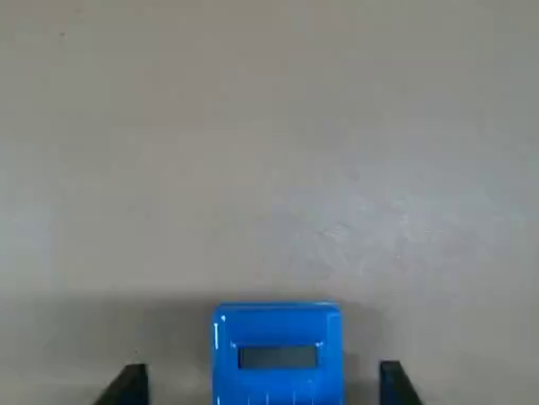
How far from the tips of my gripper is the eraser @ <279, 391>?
It's 0.4 in.
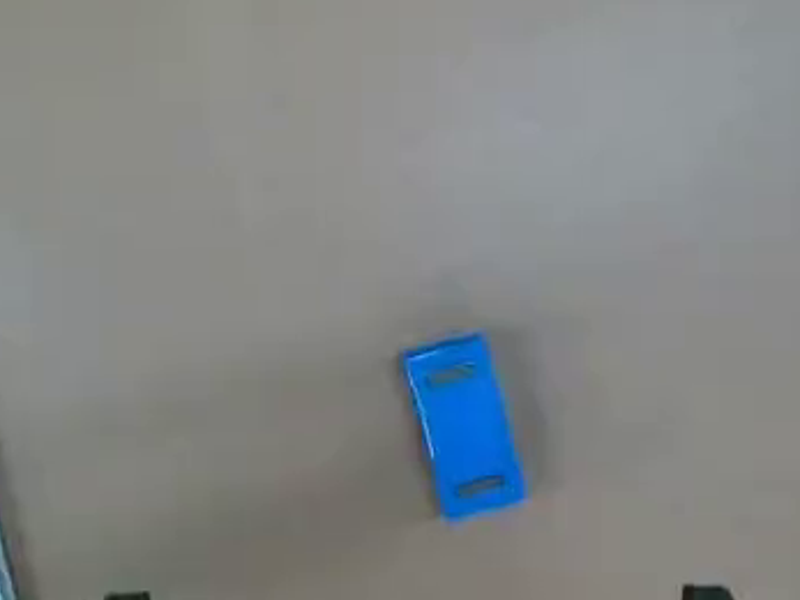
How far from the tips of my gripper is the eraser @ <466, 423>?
It's 15.8 in.
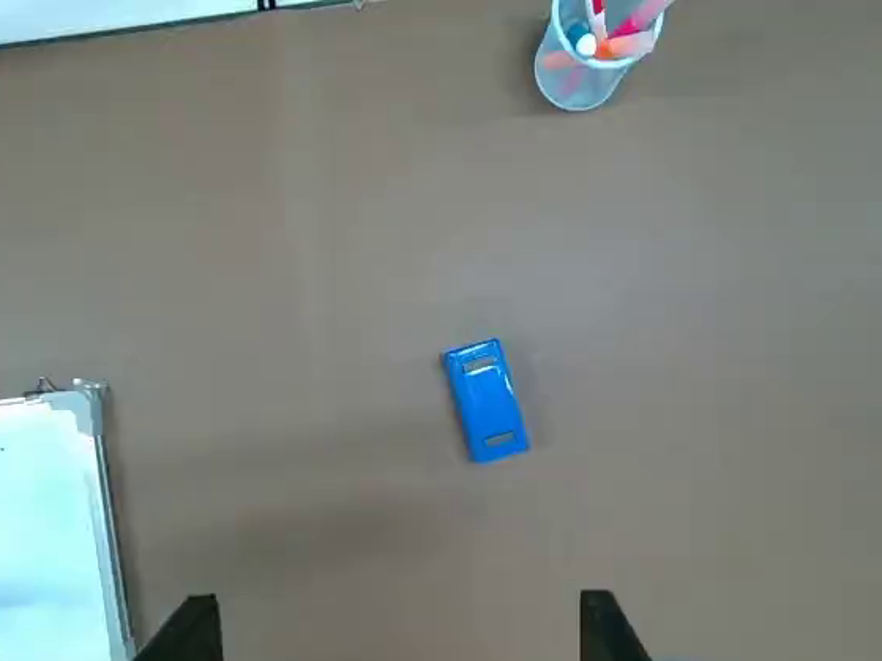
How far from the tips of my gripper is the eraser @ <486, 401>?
It's 16.1 in.
